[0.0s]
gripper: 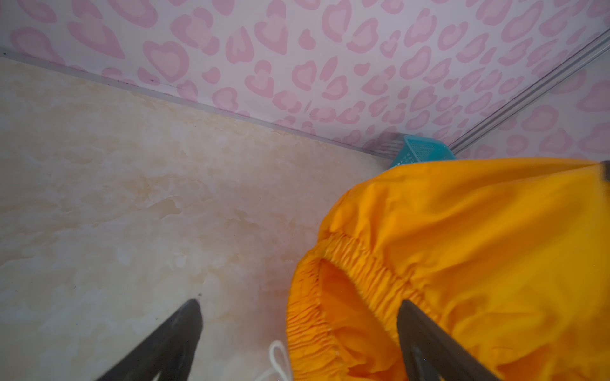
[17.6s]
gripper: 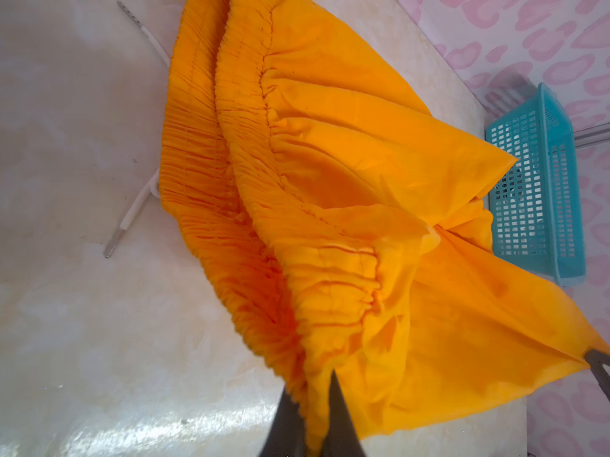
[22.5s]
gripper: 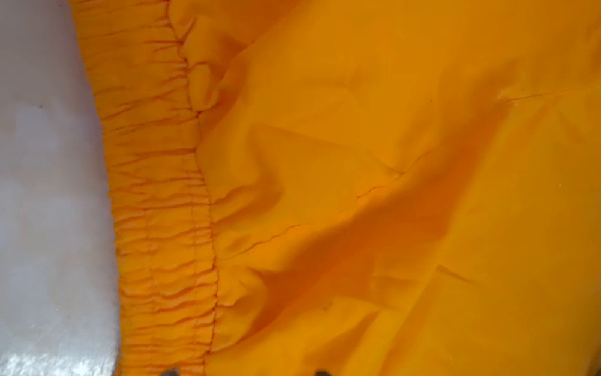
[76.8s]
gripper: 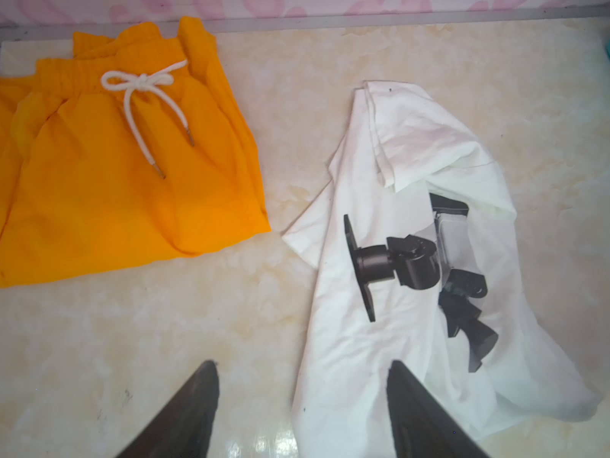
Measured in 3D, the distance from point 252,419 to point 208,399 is 25cm.
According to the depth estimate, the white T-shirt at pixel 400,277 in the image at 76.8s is 29cm from the camera.
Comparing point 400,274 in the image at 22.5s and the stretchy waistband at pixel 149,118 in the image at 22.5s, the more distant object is point 400,274 in the image at 22.5s.
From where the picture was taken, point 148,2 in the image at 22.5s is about 16cm away.
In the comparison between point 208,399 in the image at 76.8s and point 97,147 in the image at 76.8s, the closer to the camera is point 208,399 in the image at 76.8s.
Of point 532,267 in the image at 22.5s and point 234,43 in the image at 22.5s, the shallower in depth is point 234,43 in the image at 22.5s.
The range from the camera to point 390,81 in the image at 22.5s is 21cm.
